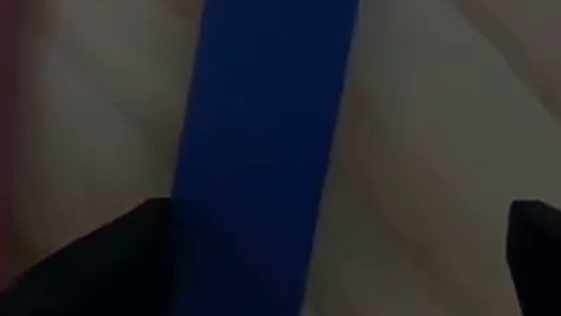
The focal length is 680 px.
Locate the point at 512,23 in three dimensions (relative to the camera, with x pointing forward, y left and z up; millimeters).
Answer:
(122, -43, 25)

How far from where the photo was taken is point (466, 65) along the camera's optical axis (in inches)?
4.84

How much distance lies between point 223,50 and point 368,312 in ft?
0.192

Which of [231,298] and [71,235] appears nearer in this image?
[231,298]

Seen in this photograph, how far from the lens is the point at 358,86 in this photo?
124mm

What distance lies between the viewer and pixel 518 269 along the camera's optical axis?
0.104m

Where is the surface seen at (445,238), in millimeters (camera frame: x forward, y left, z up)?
(127, -31, -15)

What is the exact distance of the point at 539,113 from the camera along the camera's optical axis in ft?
0.406

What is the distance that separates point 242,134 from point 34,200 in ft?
0.159

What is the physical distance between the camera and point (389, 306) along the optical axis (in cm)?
12.8

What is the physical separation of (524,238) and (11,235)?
9.1cm

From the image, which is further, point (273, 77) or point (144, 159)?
point (144, 159)

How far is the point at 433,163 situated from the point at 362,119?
0.015m

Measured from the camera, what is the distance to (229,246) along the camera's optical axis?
104 mm

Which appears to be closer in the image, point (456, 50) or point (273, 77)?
point (273, 77)

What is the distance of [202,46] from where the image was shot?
101 mm

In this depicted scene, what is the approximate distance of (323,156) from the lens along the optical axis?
103 millimetres

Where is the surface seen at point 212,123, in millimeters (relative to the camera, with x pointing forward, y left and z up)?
(102, 10, 5)

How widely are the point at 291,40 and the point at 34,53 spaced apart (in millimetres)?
52

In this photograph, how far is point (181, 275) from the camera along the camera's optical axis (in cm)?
10.4
